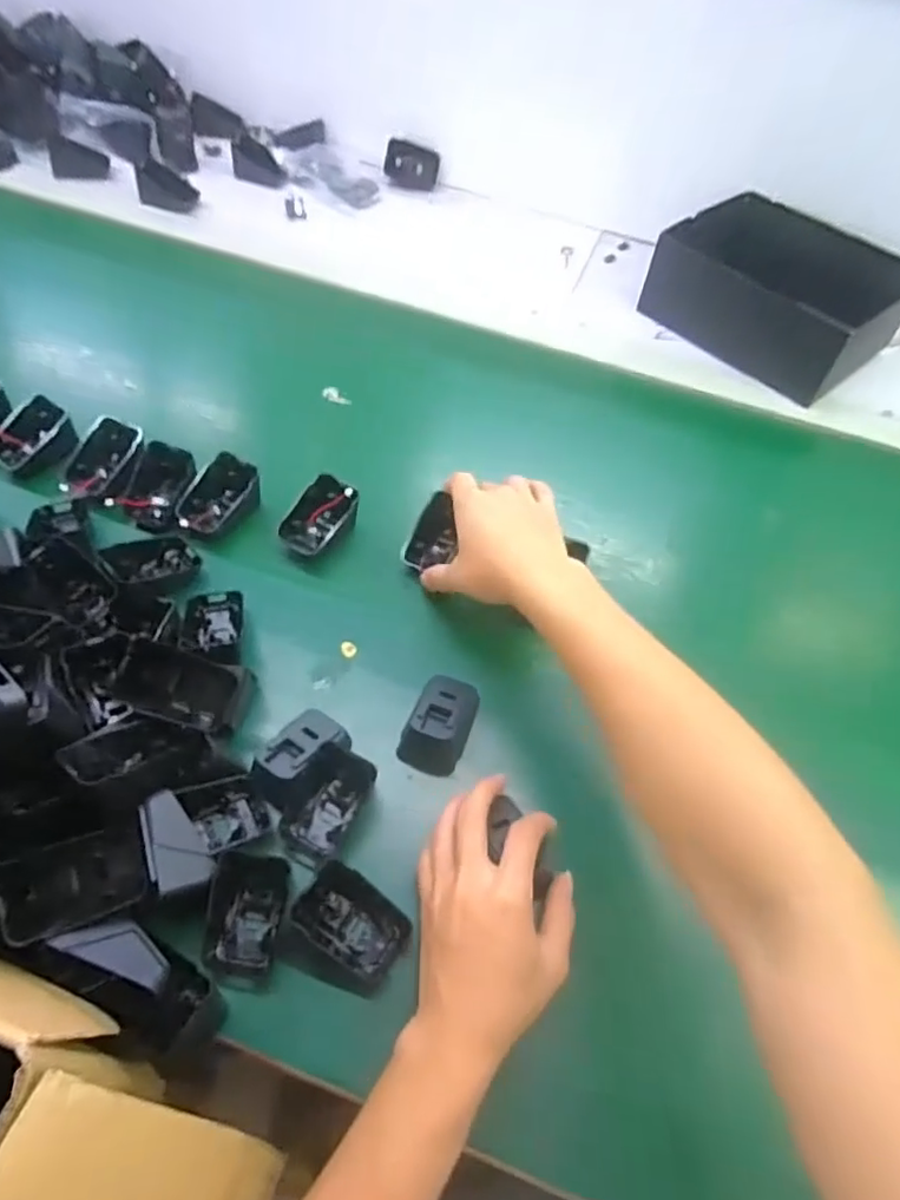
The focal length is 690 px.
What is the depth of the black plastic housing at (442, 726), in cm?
47.7
